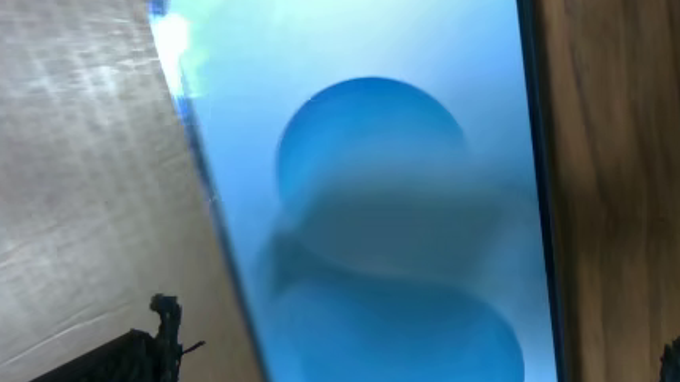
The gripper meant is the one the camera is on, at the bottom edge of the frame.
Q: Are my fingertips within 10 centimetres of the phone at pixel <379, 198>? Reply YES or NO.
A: YES
